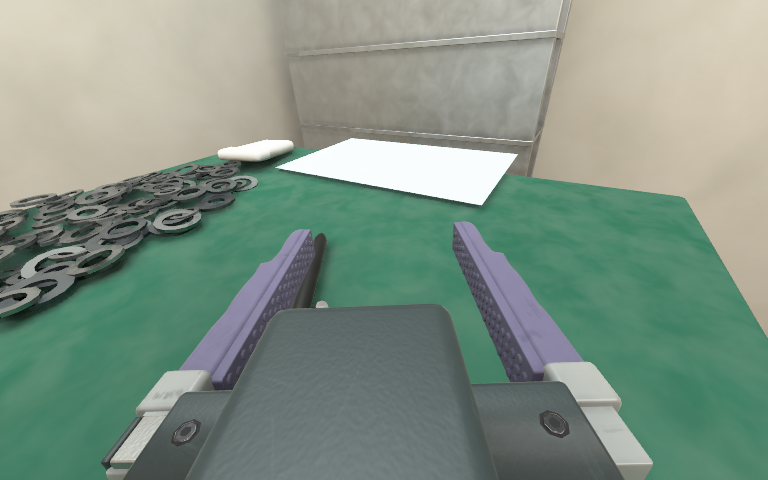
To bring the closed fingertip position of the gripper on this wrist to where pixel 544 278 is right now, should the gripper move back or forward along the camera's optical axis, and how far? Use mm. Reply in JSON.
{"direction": "forward", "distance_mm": 115}

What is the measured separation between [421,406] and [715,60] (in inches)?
50.18

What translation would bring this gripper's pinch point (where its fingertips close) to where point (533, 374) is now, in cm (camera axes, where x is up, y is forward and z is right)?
(-3.5, -9.4, 3.9)

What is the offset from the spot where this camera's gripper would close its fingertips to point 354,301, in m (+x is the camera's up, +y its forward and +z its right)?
(-0.058, 0.101, -0.027)

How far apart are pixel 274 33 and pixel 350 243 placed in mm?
1323

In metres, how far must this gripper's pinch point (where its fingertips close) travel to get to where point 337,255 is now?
0.175

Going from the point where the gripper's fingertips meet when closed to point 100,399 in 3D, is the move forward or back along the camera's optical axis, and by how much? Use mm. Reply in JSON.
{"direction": "forward", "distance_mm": 32}

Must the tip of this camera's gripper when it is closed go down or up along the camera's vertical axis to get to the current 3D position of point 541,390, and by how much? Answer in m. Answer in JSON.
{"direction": "down", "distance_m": 0.031}

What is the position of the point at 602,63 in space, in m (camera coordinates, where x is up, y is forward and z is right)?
(0.550, 0.903, 0.681)

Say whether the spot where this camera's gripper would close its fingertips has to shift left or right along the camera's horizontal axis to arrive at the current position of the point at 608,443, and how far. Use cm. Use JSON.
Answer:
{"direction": "right", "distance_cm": 4.6}

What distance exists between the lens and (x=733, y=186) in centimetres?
88.3

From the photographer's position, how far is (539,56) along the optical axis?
2.326 feet

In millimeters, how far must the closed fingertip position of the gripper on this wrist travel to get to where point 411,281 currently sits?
131

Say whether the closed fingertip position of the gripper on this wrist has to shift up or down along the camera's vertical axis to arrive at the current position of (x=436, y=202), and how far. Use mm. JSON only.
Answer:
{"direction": "up", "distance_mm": 56}

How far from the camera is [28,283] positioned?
0.299 m

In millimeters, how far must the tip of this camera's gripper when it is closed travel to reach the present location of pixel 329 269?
159

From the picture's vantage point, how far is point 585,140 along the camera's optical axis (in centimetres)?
101.8

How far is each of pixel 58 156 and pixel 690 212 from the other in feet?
4.497

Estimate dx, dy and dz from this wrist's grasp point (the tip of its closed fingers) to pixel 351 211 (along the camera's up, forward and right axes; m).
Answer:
(0.042, 0.261, -0.047)

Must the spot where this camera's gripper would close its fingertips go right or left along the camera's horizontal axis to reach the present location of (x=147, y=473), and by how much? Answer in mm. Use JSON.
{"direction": "left", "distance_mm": 38}
